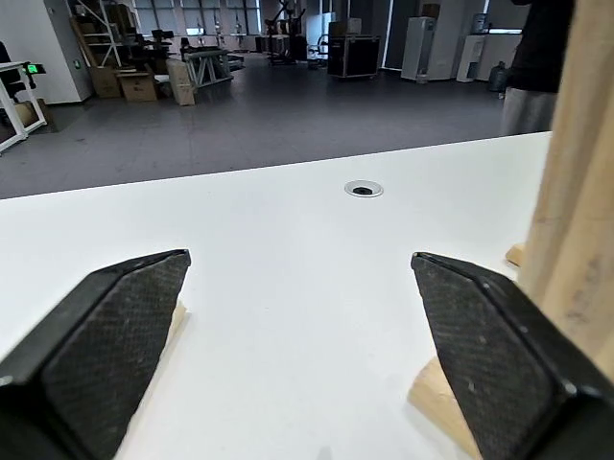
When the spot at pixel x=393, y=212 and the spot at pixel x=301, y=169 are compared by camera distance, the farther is the spot at pixel x=301, y=169.
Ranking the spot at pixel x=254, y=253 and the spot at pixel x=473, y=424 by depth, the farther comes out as the spot at pixel x=254, y=253.
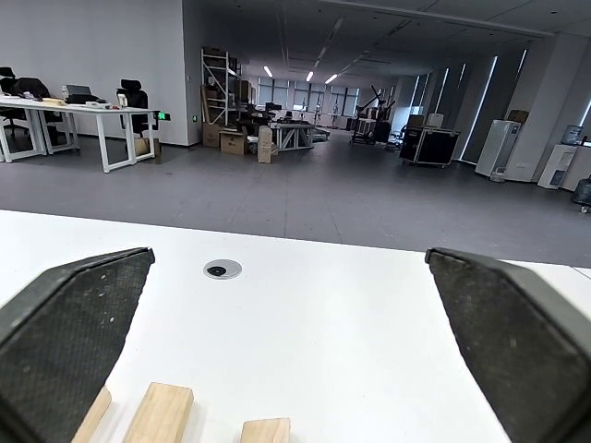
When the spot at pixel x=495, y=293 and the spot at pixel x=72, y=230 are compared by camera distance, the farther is the spot at pixel x=72, y=230.
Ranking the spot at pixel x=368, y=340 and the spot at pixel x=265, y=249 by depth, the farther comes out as the spot at pixel x=265, y=249.
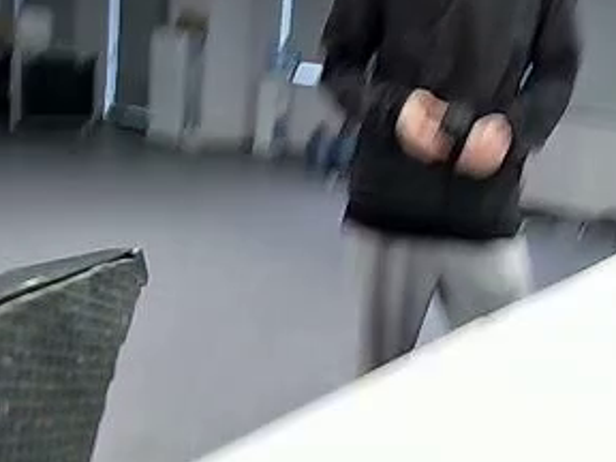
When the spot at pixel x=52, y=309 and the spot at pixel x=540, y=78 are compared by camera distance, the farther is the spot at pixel x=540, y=78.
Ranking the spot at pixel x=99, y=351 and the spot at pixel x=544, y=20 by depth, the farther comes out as the spot at pixel x=544, y=20.
